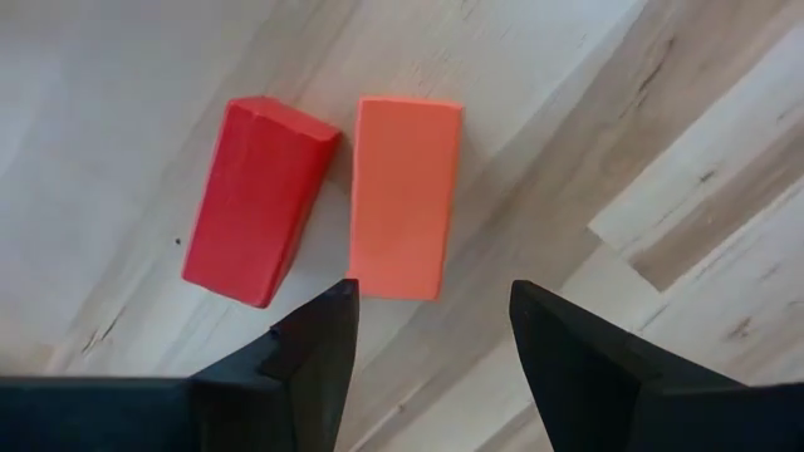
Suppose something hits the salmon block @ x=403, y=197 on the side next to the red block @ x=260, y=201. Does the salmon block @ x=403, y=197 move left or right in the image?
Right
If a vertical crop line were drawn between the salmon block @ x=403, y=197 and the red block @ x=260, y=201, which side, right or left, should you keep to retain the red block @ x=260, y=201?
Left
